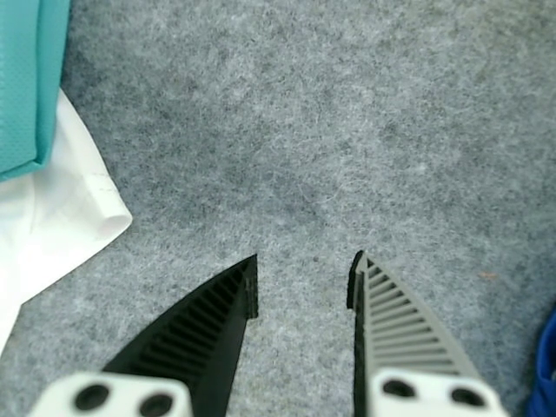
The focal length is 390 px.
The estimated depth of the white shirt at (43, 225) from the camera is 129 millimetres.
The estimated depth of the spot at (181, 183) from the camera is 133 millimetres.
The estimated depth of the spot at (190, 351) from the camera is 84 millimetres.
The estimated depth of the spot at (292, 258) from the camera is 138 millimetres.
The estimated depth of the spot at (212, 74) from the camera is 127 millimetres.
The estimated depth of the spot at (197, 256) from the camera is 137 millimetres.
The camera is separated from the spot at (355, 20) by 127 millimetres.
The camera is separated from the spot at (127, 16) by 123 millimetres.
